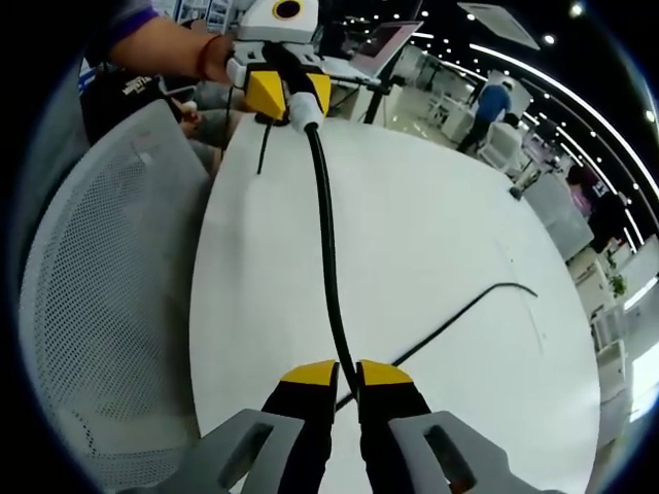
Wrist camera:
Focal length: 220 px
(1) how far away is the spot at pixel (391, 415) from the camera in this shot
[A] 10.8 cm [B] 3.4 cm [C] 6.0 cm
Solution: [C]
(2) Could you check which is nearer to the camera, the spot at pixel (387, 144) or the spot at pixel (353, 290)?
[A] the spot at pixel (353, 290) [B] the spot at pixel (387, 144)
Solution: [A]
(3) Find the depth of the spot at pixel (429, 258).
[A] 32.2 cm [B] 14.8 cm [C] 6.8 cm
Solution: [A]
